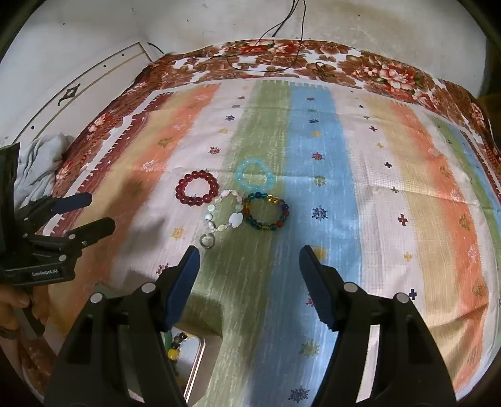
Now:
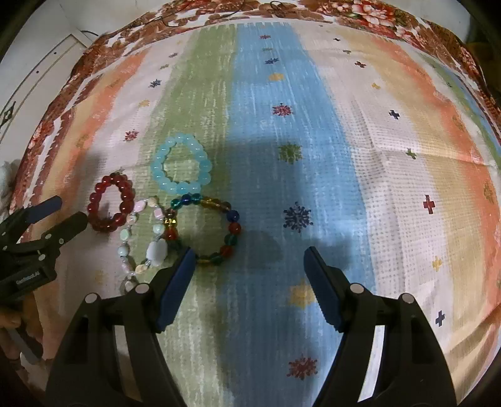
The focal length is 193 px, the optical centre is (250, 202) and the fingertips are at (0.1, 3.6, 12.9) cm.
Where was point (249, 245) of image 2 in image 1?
[292, 223]
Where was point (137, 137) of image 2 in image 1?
[220, 153]
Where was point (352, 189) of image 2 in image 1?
[352, 203]
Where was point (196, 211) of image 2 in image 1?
[263, 202]
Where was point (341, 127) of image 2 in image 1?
[350, 170]
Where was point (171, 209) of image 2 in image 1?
[248, 198]
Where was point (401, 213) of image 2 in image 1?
[381, 220]
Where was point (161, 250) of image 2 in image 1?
[238, 219]
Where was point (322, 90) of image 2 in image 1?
[343, 146]
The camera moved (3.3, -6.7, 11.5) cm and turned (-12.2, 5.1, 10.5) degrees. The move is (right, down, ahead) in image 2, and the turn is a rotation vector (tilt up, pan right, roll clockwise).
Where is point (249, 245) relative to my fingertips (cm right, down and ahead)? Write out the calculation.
Same point in image 1: (292, 223)
Lens distortion: small
Without the rotation = (292, 223) rotated by (12.2, -5.1, -10.5) degrees = (274, 176)
Disparity in y = 176 − 245 = -69 px
Pixels from centre = 176 − 202 = -26 px
Depth = (focal length × move down − pixels from centre × move ahead) ÷ disparity = (193 × (-6.7) − (-26) × 11.5) ÷ (-69) = (-1293.1 − (-299)) ÷ (-69) = -994.1 ÷ (-69) = 14.4 cm
Right of the camera = (x − centre x) × depth ÷ focal length = (249 − 250) × 14.4 ÷ 193 = -0.1 cm
Down from the camera = (y − centre y) × depth ÷ focal length = (245 − 202) × 14.4 ÷ 193 = 3.2 cm
Offset = (right, down, depth) − fingertips = (-0.1, 3.2, 14.4) − (0.1, 3.6, 12.9) = (-0.2, -0.4, 1.5) cm
Between the fingers? no
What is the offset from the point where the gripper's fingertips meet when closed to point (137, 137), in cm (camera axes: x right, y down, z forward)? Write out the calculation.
Same point in image 1: (220, 153)
Lens distortion: too large to triangulate
Depth ≈ 20.0 cm
Right of the camera ≈ -14.1 cm
Down from the camera ≈ -8.1 cm
Offset = (right, down, depth) − fingertips = (-14.1, -8.1, 20.0) − (0.1, 3.6, 12.9) = (-14.2, -11.7, 7.1) cm
Between the fingers? no
